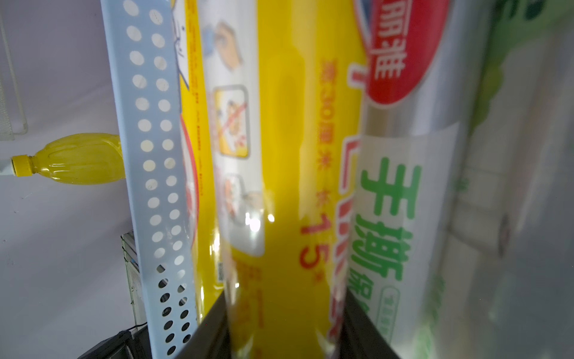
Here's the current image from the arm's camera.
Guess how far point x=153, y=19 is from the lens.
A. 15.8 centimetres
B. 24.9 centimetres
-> A
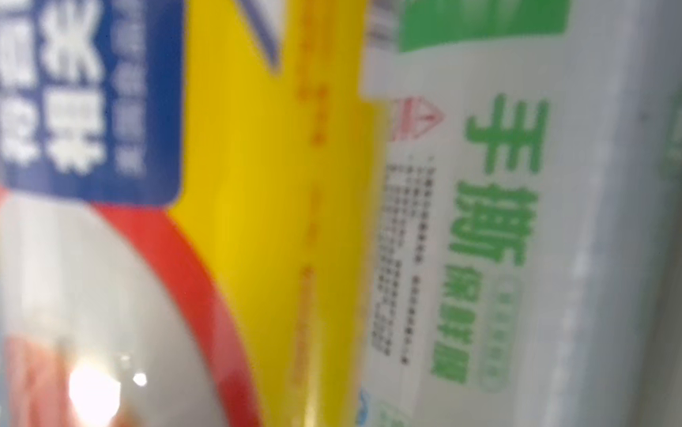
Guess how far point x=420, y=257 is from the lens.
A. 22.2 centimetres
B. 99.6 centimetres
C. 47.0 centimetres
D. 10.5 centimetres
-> D
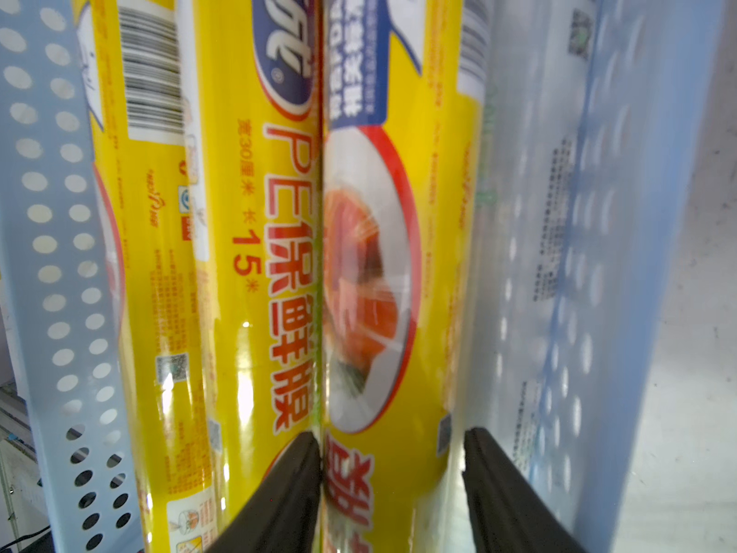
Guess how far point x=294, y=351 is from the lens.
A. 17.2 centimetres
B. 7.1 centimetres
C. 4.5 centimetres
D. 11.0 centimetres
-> D
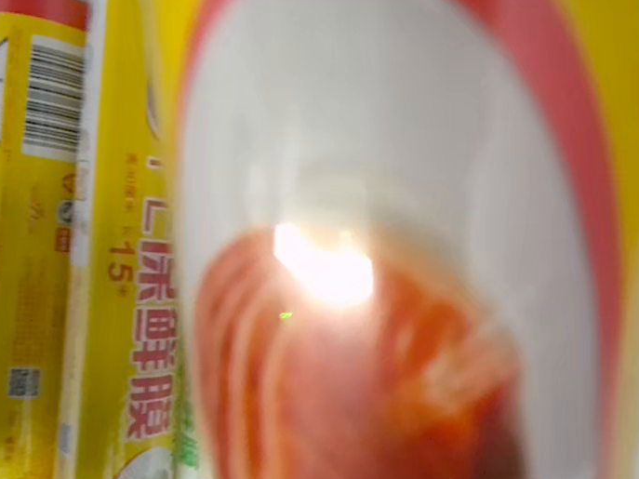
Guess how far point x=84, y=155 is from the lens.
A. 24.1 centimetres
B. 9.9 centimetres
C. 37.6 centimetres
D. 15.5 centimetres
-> A
